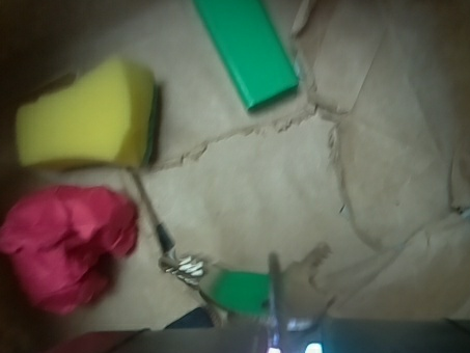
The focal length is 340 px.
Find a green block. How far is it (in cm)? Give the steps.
Location: (230, 8)
Edges: (218, 50), (272, 25)
Apparent size = sqrt((272 - 218)**2 + (50 - 25)**2) = 60 px
Actual size ~ 2.8 cm
Depth = focal length * actual size / apparent size = 340 * 2.8 / 60 = 15.9 cm
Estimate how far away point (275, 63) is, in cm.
16.2
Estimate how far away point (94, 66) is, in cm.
16.8
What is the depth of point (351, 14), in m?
0.173
